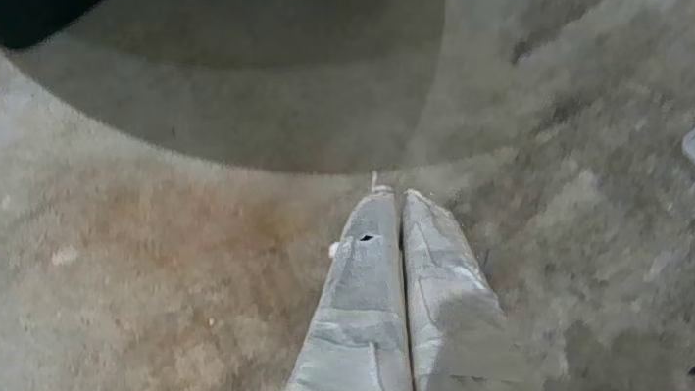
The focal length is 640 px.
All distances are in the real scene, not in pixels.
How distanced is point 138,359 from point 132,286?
77mm

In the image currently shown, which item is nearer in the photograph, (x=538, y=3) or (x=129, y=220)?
(x=129, y=220)

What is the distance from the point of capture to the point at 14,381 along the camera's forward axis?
2.028 ft

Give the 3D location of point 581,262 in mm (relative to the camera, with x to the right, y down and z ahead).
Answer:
(259, 75, 703)

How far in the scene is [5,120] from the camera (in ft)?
2.38

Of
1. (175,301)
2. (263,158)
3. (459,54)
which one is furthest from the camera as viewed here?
(459,54)

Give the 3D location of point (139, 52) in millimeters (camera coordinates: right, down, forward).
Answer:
(-249, -169, 768)

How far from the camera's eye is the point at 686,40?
0.82 metres

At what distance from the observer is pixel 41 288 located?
25.79 inches

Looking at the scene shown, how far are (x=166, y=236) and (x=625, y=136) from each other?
1.790ft

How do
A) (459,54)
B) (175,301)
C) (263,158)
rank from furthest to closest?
(459,54), (263,158), (175,301)

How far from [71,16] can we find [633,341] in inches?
29.13

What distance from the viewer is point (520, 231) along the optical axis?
2.334ft

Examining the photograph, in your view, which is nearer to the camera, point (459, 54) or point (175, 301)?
point (175, 301)

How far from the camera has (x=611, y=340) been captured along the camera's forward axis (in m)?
0.67

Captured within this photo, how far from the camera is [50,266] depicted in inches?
26.16

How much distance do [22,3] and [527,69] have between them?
0.58 meters

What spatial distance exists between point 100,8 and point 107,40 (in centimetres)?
4.8

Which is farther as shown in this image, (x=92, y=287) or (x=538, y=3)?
(x=538, y=3)

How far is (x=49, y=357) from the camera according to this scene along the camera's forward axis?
629 mm

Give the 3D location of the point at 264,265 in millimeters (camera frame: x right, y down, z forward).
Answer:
(-90, 76, 678)

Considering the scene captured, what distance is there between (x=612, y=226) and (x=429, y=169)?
216 millimetres

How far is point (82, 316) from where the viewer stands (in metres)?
0.65
